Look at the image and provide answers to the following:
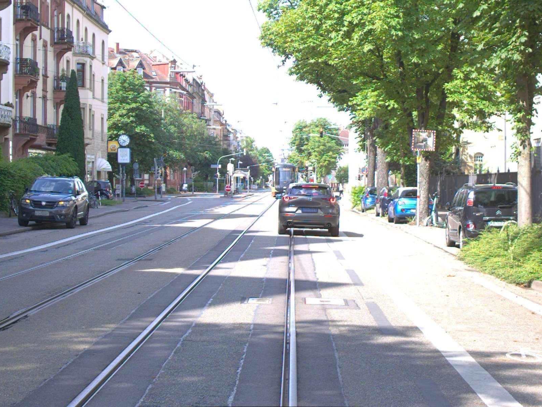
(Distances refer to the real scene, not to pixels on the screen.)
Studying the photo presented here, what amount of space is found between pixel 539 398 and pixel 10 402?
3904 millimetres

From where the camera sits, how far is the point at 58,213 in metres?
37.4

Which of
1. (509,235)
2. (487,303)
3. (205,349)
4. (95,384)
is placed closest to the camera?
(95,384)

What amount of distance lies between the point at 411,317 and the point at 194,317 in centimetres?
257

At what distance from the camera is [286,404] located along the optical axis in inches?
324

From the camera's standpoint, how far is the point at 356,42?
40844mm

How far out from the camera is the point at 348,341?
37.9ft

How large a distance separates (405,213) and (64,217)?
49.8ft

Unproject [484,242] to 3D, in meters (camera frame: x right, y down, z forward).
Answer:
(4.56, 0.82, 24.86)

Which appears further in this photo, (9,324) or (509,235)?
(509,235)

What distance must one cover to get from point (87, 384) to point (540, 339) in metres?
5.30

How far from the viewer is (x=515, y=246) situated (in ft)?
73.7

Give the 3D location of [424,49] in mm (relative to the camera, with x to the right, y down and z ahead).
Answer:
(5501, -5445, 41485)

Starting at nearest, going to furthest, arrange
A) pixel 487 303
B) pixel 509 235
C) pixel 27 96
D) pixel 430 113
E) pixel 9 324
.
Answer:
pixel 9 324
pixel 487 303
pixel 509 235
pixel 430 113
pixel 27 96

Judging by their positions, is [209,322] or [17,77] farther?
[17,77]

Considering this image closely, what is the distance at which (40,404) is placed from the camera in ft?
26.2

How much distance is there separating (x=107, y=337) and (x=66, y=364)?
1.57m

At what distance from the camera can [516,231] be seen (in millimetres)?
23606

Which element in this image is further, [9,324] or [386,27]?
[386,27]

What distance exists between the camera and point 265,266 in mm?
21032

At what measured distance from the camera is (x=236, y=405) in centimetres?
816

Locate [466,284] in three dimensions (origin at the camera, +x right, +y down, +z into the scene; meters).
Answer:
(3.22, 1.32, 19.18)

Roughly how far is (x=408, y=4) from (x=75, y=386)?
31.4 metres
